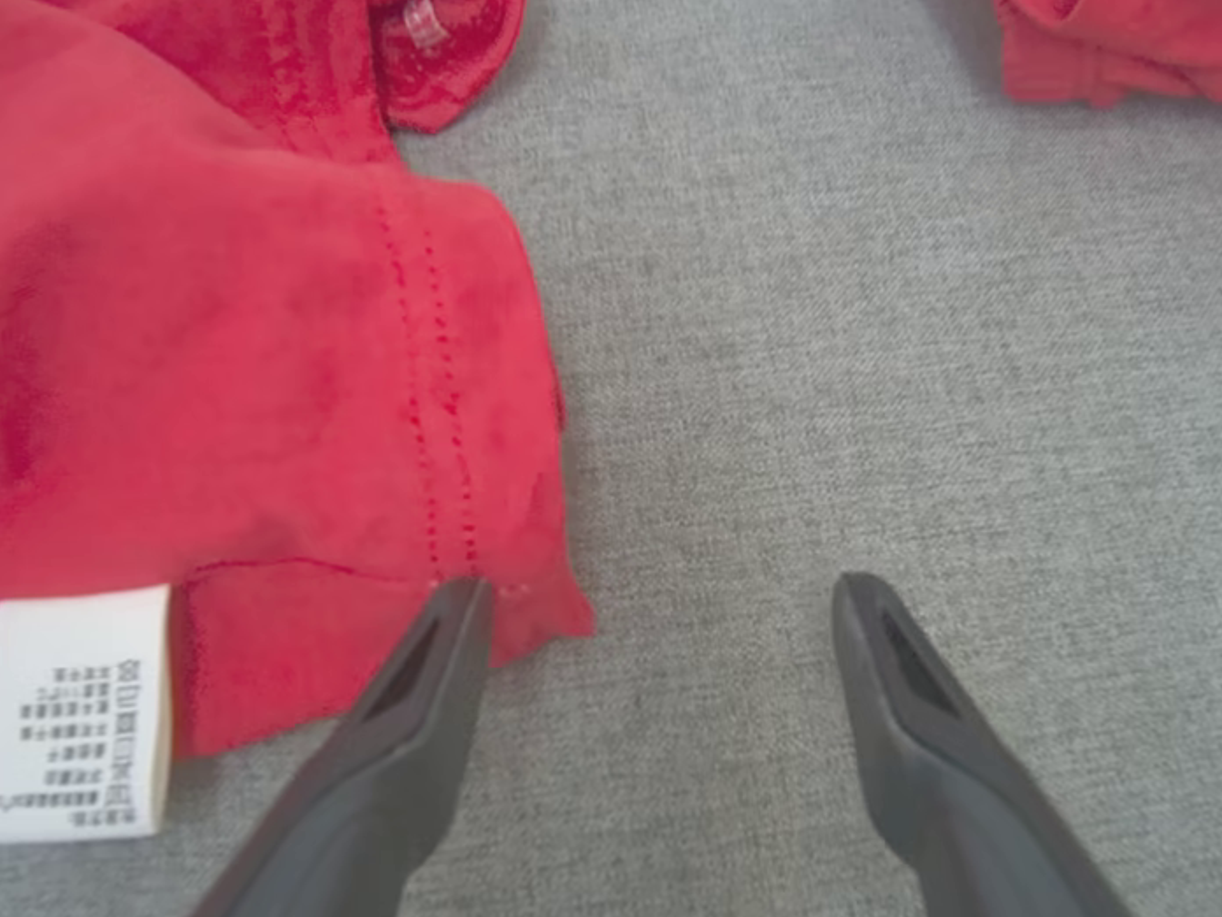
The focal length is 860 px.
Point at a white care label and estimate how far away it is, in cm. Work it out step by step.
Location: (72, 712)
Endpoints: (69, 599), (69, 842)
Apparent size = 842 − 599 = 243 px
Physical size ≈ 3.2 cm
Depth = focal length × physical size / apparent size = 860 × 3.2 / 243 = 11.3 cm
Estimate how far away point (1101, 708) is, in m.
0.126
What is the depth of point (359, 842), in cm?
7.5
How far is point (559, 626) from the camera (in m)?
0.125
